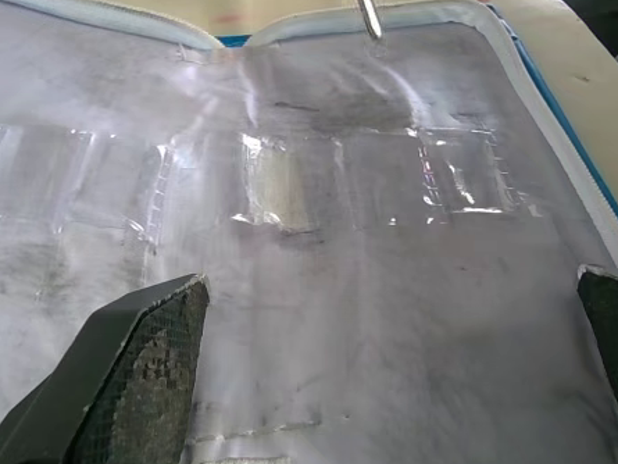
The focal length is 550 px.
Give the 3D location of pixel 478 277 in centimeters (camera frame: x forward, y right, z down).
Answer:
(10.1, 3.2, 0.8)

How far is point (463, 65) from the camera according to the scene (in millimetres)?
151

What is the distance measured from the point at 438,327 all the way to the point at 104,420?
56mm

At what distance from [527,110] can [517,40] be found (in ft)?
0.136

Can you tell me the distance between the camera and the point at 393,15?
171 millimetres

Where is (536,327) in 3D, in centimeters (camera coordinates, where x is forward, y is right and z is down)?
(9.3, 4.0, 1.7)

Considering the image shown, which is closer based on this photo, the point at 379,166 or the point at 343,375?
the point at 343,375

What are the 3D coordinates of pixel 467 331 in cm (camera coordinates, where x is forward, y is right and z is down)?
(9.3, 2.8, 1.7)

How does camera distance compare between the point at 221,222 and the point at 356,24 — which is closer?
the point at 221,222

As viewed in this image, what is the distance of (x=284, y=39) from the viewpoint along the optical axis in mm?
169

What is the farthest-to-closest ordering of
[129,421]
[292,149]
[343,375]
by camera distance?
1. [292,149]
2. [343,375]
3. [129,421]

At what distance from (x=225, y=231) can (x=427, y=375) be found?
50mm

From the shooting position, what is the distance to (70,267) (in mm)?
106

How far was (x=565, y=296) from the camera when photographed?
0.316 ft

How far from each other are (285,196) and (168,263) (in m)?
0.028

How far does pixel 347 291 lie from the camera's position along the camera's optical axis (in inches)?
4.00

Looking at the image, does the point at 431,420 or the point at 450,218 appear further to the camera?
the point at 450,218

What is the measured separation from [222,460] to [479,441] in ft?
0.127

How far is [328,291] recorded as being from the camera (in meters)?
0.102

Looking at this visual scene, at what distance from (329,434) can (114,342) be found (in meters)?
0.035

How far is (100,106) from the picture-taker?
0.474ft

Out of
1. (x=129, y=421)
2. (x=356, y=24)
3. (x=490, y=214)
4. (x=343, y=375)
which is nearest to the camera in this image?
(x=129, y=421)

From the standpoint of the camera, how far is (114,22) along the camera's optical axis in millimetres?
170
